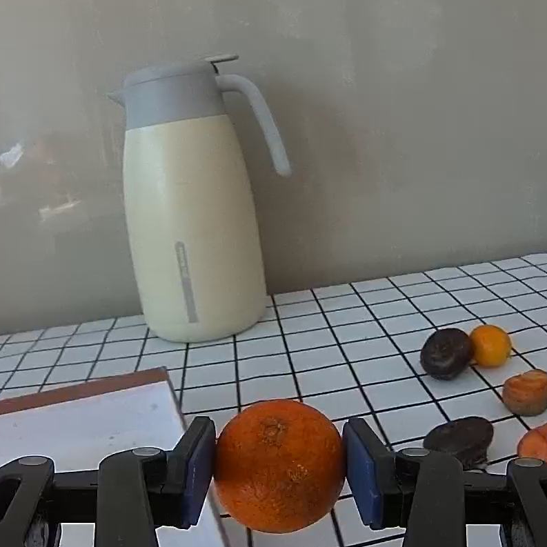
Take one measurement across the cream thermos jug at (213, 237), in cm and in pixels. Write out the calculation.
Physical span ≈ 27.0 cm
Edges: (191, 61), (226, 335)
Span in the image = √((226 − 191)² + (335 − 61)²) = 276 px
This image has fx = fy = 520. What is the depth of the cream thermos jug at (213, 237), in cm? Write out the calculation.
Distance = focal length × physical span / span in the image = 520 × 27.0 / 276 = 50.9 cm
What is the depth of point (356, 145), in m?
0.605
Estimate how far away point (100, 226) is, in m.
0.608
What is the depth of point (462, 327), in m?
0.472
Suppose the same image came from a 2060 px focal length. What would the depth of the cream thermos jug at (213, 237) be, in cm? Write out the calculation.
Distance = focal length × physical span / span in the image = 2060 × 27.0 / 276 = 201.5 cm
